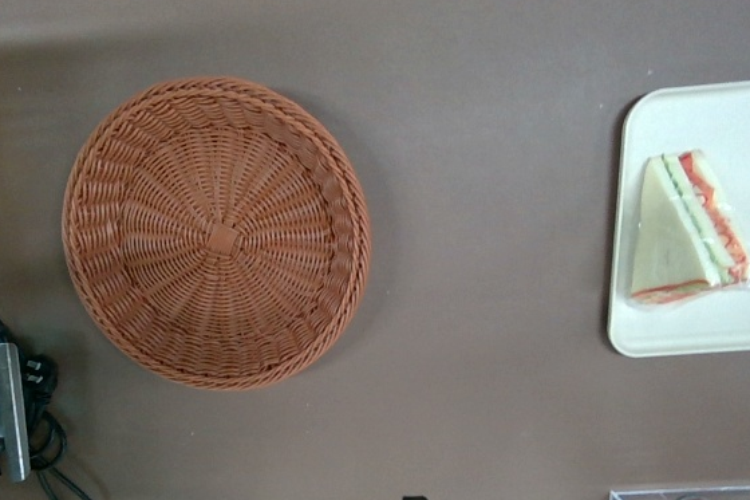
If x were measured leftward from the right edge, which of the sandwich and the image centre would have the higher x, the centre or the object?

the centre

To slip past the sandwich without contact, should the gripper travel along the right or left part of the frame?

left

